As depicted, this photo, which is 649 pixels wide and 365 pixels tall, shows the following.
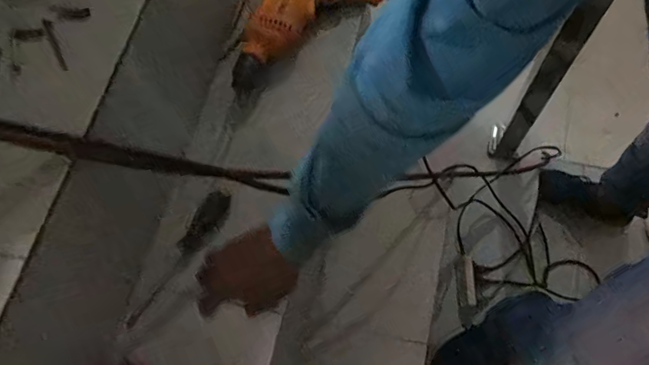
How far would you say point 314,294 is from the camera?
2.715 ft

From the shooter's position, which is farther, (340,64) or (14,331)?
(340,64)

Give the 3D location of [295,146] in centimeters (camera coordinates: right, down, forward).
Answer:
(-5.1, -6.8, 84.2)

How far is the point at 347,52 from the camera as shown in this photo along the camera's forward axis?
823mm

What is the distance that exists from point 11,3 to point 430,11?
57.6 cm

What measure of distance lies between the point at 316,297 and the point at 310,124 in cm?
32.5

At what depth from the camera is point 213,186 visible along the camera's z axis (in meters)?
0.714

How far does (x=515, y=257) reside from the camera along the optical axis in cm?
101.2

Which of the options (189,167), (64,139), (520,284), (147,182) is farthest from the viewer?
(520,284)

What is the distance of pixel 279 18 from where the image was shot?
2.550 ft

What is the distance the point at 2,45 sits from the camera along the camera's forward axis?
62.6 cm

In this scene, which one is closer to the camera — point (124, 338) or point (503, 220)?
point (124, 338)

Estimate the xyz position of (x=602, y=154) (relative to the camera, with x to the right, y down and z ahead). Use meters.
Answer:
(1.055, -0.107, 1.539)

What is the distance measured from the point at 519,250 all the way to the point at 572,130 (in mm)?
800

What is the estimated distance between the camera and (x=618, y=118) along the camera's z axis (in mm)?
1509

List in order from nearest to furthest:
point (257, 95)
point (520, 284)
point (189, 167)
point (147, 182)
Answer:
1. point (189, 167)
2. point (147, 182)
3. point (257, 95)
4. point (520, 284)

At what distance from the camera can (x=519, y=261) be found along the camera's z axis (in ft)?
3.303

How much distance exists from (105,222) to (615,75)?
5.491 feet

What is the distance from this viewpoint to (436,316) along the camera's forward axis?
997 mm

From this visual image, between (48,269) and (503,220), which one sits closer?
(48,269)

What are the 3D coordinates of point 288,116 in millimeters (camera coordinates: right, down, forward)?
(-62, -121, 822)

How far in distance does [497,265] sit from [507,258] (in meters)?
0.031

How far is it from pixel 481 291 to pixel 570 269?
35.3cm
